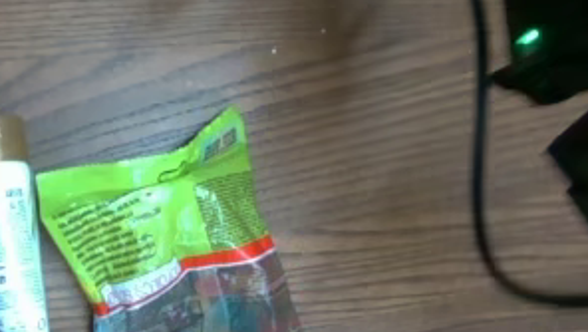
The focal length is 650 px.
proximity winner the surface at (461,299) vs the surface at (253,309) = the surface at (253,309)
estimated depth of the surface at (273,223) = 400 millimetres
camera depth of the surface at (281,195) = 405 millimetres
